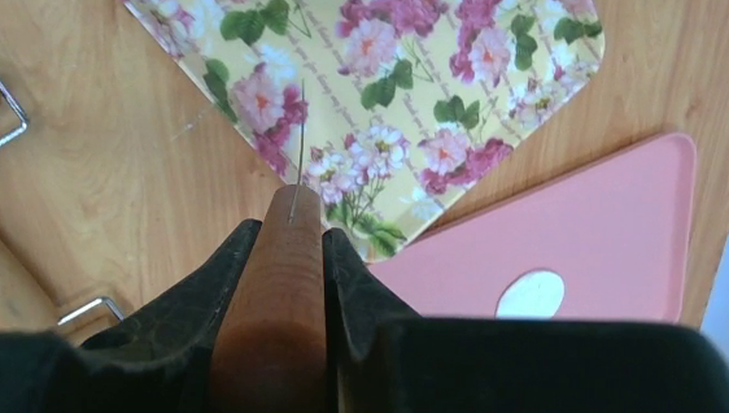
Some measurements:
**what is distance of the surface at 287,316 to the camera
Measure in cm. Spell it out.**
Nine centimetres.

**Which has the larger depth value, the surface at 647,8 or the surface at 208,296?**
The surface at 647,8.

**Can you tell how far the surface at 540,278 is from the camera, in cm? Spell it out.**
Forty-five centimetres.

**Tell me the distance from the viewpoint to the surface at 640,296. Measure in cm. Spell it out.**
Fifty-two centimetres.

